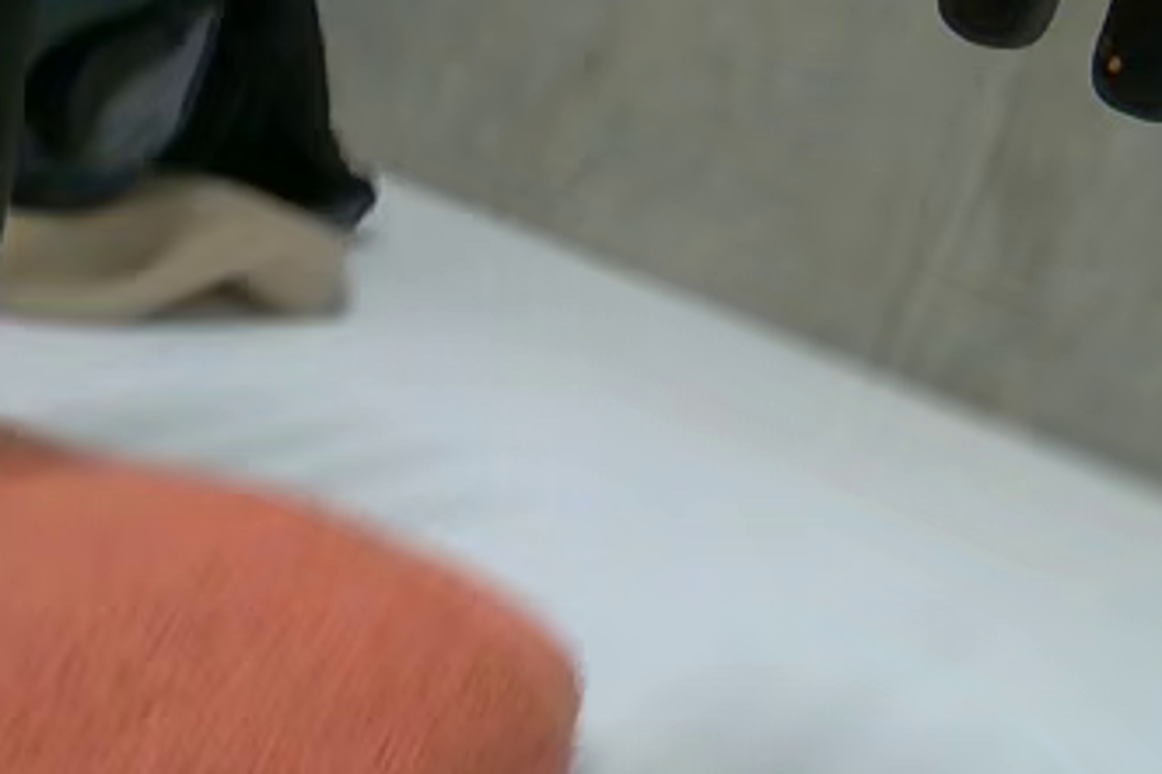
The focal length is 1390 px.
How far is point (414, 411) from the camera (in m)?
0.465
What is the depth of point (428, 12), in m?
0.783
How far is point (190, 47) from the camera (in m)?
0.493
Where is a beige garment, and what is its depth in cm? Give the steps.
Pixel: (176, 243)
Edge pixels: (171, 176), (171, 306)
Apparent size = 306 − 176 = 130 px
Real size ≈ 4.6 cm
Depth = focal length × real size / apparent size = 1390 × 4.6 / 130 = 49.2 cm
